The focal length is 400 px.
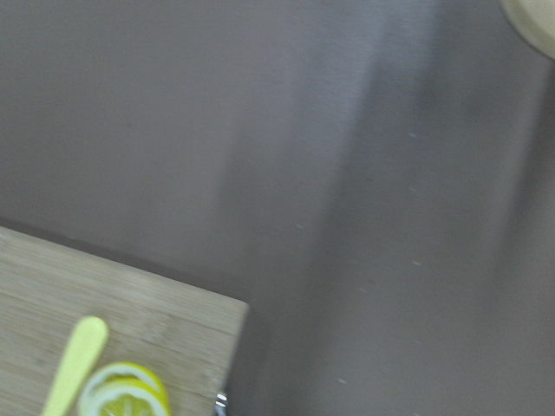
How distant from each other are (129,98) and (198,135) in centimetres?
6.1

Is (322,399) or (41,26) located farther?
(41,26)

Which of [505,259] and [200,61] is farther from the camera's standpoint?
[200,61]

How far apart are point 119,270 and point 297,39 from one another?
0.678 ft

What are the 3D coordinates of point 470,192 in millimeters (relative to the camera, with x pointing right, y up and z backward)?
(133, 10, -277)

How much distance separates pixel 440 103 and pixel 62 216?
288 millimetres

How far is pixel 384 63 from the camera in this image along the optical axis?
290 millimetres

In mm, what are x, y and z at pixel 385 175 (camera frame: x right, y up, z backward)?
(75, 22, -282)

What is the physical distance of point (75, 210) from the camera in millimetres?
300

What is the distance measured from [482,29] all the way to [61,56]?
315 mm

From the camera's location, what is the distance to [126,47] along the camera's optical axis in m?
0.306

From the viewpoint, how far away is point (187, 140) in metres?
0.296

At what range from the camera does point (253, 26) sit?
30.0 centimetres

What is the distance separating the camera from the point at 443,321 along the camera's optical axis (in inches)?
10.70

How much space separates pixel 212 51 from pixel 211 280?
0.169 metres

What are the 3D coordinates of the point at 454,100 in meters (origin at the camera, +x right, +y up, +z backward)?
(0.125, 0.075, -0.284)

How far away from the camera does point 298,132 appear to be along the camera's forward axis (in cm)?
28.9

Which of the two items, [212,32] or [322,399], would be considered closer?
[322,399]

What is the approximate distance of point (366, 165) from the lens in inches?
11.15

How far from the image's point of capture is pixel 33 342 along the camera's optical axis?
268mm

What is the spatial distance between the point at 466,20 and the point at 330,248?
18.9 cm
